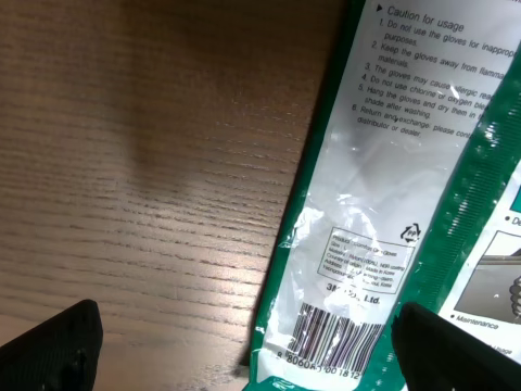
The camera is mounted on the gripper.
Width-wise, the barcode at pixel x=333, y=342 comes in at 3.4 cm.
